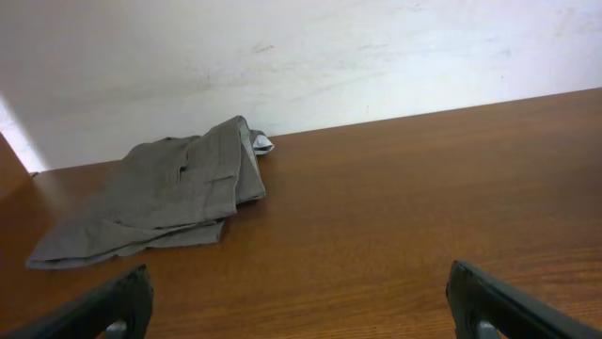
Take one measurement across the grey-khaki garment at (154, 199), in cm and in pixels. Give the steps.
Physical span ≈ 28.7 cm
Edges: (51, 230), (257, 170)
Apparent span = sqrt((257 - 51)^2 + (230 - 170)^2) = 215 px
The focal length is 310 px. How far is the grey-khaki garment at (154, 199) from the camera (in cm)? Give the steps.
Depth = focal length * physical span / apparent span = 310 * 28.7 / 215 = 41.4 cm
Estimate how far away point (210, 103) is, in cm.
59.3
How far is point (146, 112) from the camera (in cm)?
59.6
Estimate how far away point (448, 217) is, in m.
0.35
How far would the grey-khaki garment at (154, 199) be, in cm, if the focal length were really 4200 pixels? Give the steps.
Depth = focal length * physical span / apparent span = 4200 * 28.7 / 215 = 560.7 cm
